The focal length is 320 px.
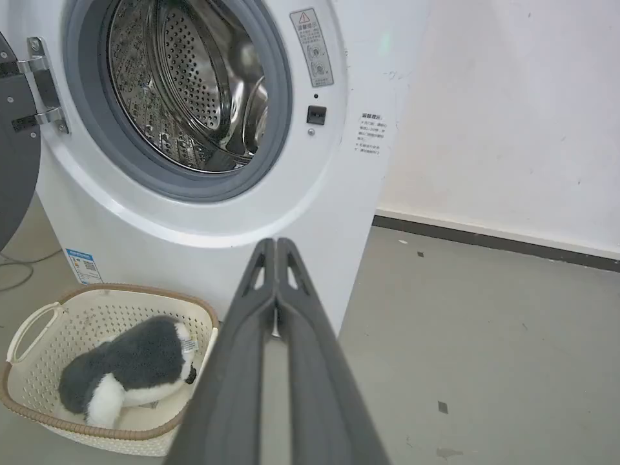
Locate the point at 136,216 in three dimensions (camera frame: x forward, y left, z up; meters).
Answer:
(0.536, 0.314, 0.029)

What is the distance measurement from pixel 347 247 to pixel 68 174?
1.593 feet

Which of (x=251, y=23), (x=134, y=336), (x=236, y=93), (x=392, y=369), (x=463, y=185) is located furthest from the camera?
(x=463, y=185)

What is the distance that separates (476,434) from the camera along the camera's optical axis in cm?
58.0

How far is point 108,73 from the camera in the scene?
45.6 centimetres

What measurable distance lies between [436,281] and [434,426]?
388mm

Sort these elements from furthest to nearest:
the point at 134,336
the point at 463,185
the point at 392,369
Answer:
the point at 463,185 → the point at 392,369 → the point at 134,336

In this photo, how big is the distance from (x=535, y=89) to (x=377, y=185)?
0.586 m

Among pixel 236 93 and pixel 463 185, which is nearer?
pixel 236 93

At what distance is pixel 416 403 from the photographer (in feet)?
2.008

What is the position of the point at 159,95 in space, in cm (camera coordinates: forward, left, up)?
(71.3, 36.2, 32.9)

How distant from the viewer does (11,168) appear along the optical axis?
395 mm

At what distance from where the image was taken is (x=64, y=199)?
0.524 metres

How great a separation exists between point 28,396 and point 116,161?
39.0 centimetres

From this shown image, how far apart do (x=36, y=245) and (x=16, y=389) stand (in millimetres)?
577

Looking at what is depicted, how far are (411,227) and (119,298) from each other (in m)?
0.816

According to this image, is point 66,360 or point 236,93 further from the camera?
point 236,93

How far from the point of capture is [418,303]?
813 mm

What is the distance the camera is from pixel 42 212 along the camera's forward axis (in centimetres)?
92.1

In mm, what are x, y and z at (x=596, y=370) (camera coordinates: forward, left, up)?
(715, -612, -295)

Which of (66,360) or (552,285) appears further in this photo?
(552,285)

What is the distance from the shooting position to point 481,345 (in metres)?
0.734

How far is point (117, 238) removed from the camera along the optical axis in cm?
55.9
